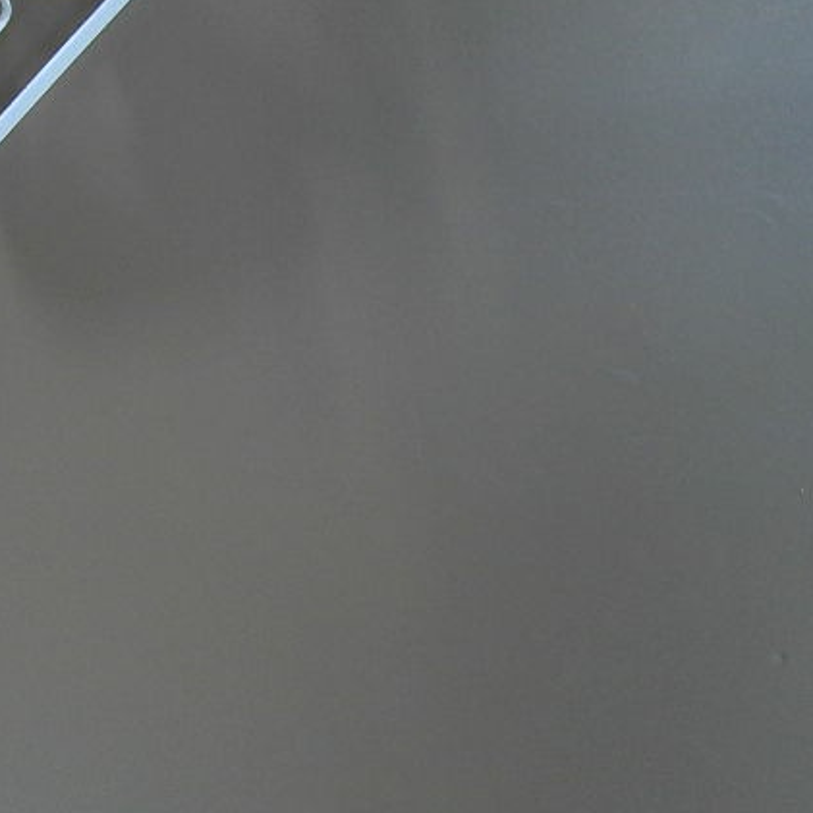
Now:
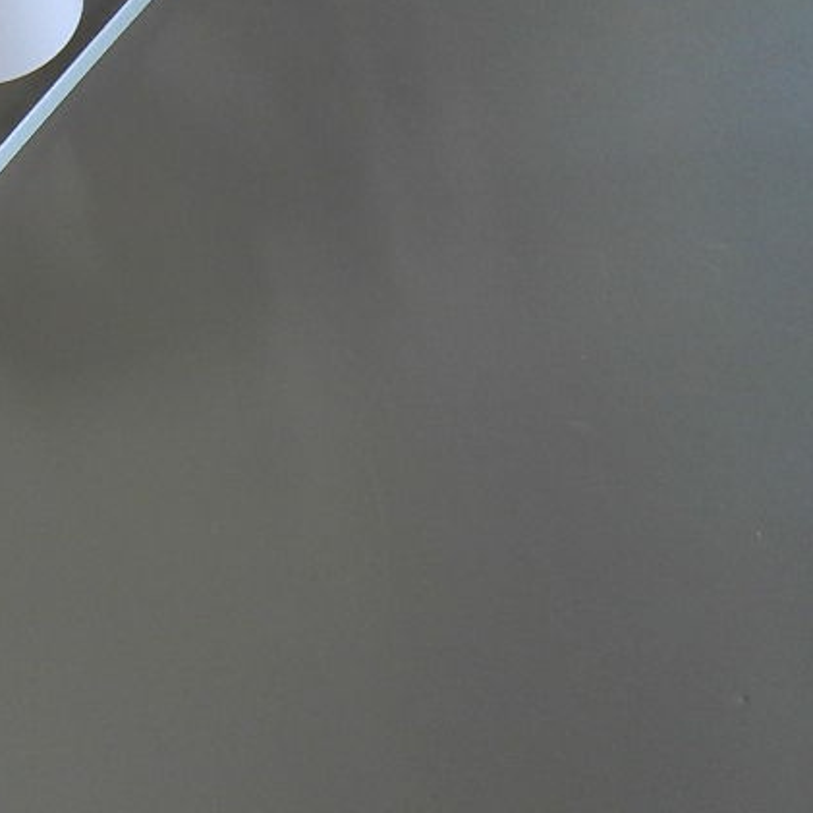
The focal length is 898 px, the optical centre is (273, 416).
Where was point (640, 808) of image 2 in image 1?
[674, 764]
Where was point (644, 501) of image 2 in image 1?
[690, 453]
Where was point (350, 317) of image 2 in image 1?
[397, 255]
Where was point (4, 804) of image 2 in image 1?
[31, 737]
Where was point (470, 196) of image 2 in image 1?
[523, 134]
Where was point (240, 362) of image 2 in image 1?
[283, 297]
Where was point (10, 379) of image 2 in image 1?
[48, 307]
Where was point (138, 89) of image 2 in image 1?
[186, 14]
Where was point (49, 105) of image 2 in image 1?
[95, 26]
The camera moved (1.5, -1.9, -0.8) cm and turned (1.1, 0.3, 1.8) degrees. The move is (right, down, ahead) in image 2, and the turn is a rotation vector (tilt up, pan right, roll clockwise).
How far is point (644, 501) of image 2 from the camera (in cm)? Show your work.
Same point in image 1: (690, 453)
Lens distortion: small
Corrected for the turn = (690, 453) rotated by (-1.1, -0.3, -1.8) degrees = (686, 457)
Parallax in y = 457 - 501 = -44 px
Pixels from centre = 457 - 416 = 41 px
Depth = (focal length * move down - pixels from centre * move ahead) / parallax = (898 * (-1.9) - 41 * (-0.8)) / (-44) = (-1706.2 - (-32.8)) / (-44) = -1673.4 / (-44) = 38.0 cm
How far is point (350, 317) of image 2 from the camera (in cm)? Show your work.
Same point in image 1: (397, 255)
Lens distortion: small
Corrected for the turn = (397, 255) rotated by (-1.1, -0.3, -1.8) degrees = (387, 269)
Parallax in y = 269 - 317 = -48 px
Pixels from centre = 269 - 416 = -147 px
Depth = (focal length * move down - pixels from centre * move ahead) / parallax = (898 * (-1.9) - (-147) * (-0.8)) / (-48) = (-1706.2 - 117.6) / (-48) = -1823.8 / (-48) = 38.0 cm
